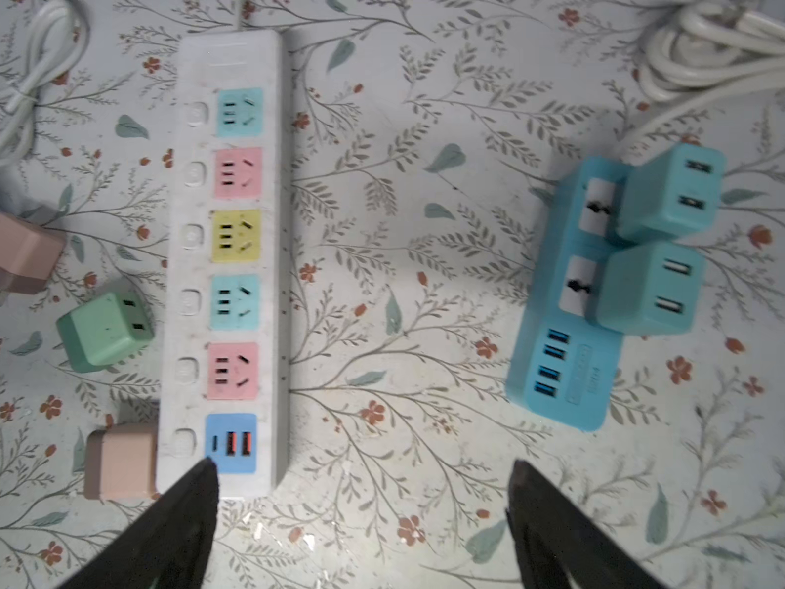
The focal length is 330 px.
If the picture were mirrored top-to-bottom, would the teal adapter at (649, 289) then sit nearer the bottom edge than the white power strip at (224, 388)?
yes
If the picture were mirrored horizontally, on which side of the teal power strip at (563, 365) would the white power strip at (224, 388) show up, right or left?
right
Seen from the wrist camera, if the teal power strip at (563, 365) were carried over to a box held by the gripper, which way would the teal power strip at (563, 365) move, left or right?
left
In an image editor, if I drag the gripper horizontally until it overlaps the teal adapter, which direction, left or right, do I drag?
right
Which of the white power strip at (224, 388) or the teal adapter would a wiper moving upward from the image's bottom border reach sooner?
the white power strip
